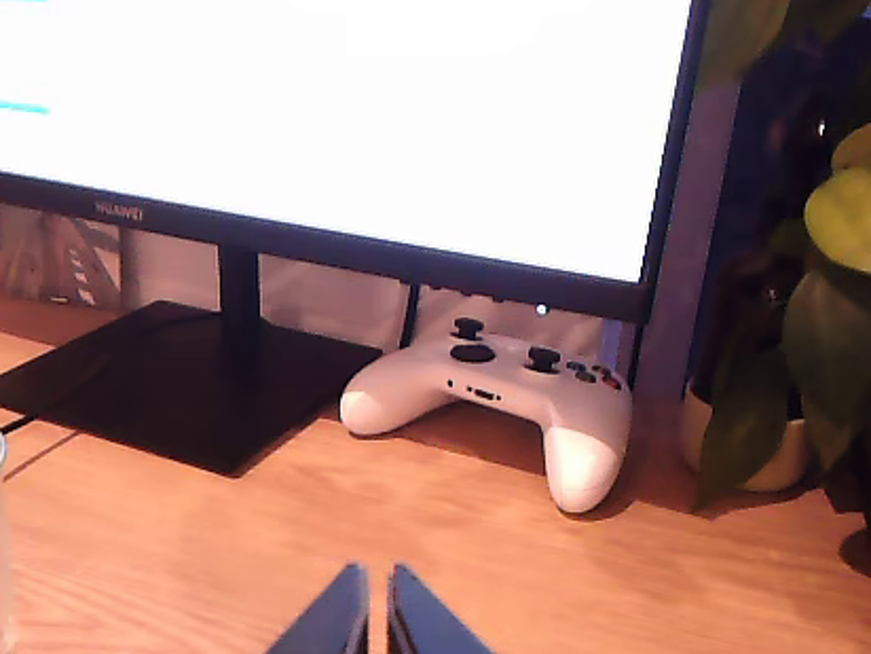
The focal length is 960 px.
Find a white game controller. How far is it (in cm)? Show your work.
Location: (506, 398)
Endpoints: (374, 361), (624, 454)
Apparent size = √((624 - 374)² + (454 - 361)²) = 267 px
Real size ≈ 14.5 cm
Depth = focal length · real size / apparent size = 960 · 14.5 / 267 = 52.1 cm
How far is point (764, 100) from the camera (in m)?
0.478
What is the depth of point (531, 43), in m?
0.379
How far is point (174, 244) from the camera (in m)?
0.683
